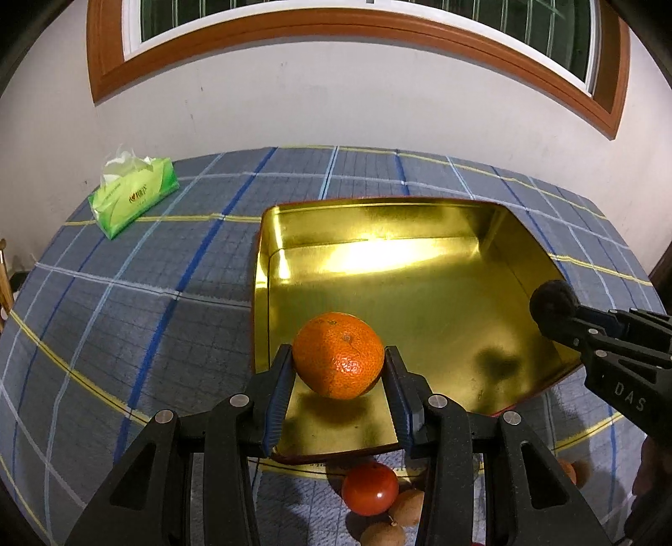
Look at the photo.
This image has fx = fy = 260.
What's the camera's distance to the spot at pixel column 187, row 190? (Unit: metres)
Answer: roughly 0.32 m
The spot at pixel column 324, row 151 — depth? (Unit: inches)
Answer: roughly 15 in
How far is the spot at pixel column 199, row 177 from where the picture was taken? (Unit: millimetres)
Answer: roughly 340 mm
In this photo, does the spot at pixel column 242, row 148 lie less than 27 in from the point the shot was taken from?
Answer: yes
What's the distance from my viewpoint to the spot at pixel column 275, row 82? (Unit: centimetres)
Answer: roughly 41 cm
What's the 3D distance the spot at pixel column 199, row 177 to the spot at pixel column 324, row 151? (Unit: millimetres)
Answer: roughly 209 mm
